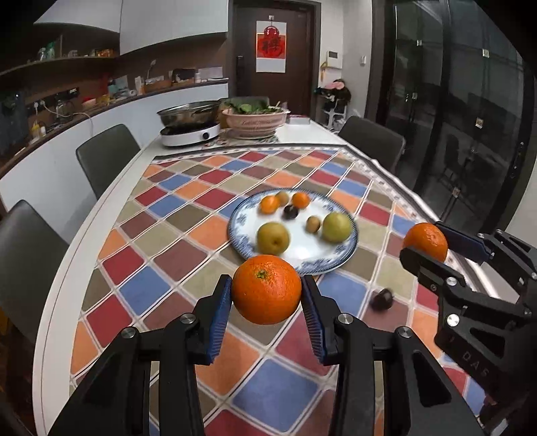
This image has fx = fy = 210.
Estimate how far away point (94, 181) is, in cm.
56.9
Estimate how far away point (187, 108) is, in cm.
72.4
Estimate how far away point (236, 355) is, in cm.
19.4
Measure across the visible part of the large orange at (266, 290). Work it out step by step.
Real size ≈ 3.8 cm
Opposite edges: (265, 325), (268, 254)
Size in the image = √((268 - 265)² + (325 - 254)²) = 71 px
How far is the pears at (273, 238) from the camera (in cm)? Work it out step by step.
Real size ≈ 4.7 cm
Opposite edges: (256, 236), (290, 241)
Size in the image = √((290 - 256)² + (241 - 236)²) = 34 px
Depth = focal length × real size / size in the image = 210 × 4.7 / 34 = 29.0 cm
